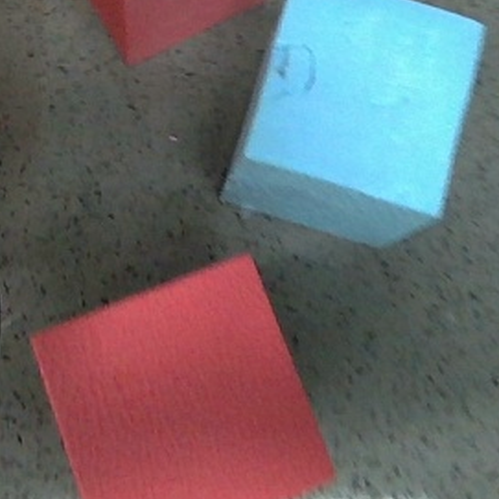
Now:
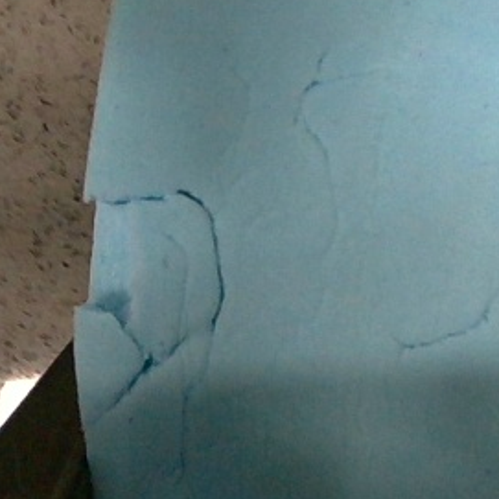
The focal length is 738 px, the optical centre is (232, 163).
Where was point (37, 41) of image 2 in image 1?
hidden
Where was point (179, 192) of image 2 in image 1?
out of view
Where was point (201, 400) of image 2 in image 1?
moved
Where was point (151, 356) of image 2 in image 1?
moved
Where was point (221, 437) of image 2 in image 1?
out of view
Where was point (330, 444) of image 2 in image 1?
out of view
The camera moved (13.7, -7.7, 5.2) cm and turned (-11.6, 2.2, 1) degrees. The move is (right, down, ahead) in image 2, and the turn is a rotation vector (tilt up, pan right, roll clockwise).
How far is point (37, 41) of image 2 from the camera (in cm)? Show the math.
Match in image 1: hidden, so can't triangulate
Depth by eye: about 21.8 cm
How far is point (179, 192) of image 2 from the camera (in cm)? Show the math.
Match in image 1: out of view, so can't triangulate
Depth by eye: about 6.7 cm
